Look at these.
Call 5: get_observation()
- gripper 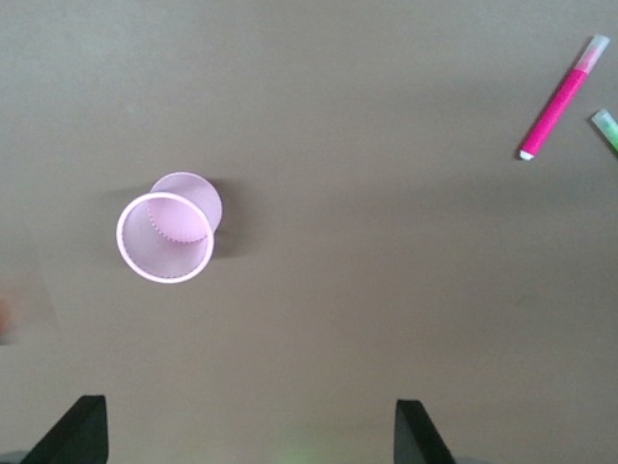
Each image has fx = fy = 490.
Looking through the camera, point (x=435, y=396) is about 64.1 cm away.
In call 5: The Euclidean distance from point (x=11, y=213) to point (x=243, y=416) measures 37.9 cm.
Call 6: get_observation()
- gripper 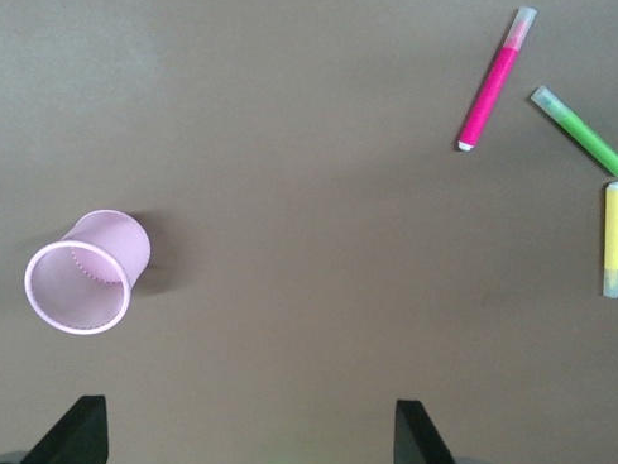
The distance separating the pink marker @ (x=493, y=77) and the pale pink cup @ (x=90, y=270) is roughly 44.2 cm.
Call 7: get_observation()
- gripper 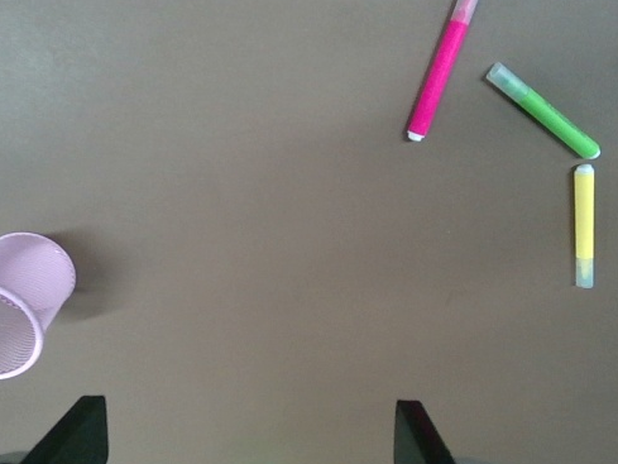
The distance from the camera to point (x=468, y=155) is 45.2 cm.
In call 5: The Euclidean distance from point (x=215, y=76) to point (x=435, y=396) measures 47.6 cm.
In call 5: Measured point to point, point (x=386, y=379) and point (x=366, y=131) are 31.7 cm apart.
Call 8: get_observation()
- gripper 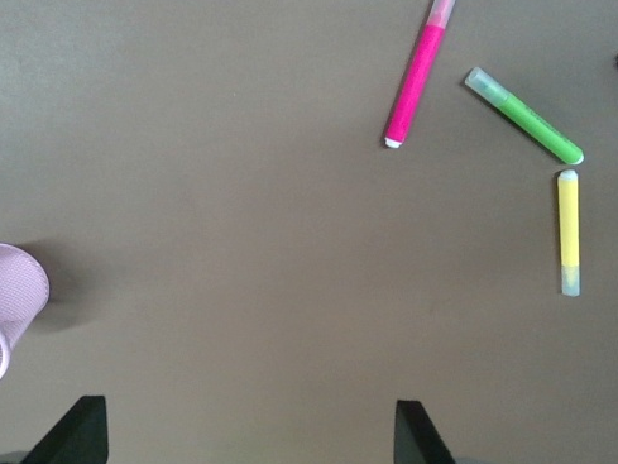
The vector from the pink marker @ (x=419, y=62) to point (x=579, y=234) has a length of 24.0 cm.
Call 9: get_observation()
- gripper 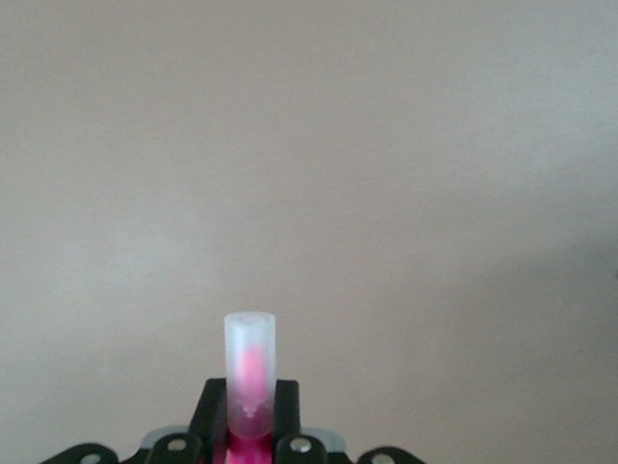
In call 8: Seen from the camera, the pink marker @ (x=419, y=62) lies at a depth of 39.5 cm.
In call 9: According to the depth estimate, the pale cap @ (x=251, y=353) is 14.7 cm from the camera.
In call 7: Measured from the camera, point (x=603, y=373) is 57.9 cm away.
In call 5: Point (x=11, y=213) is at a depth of 52.9 cm.
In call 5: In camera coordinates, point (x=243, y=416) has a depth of 63.8 cm.
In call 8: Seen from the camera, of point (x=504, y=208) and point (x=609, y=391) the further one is point (x=609, y=391).
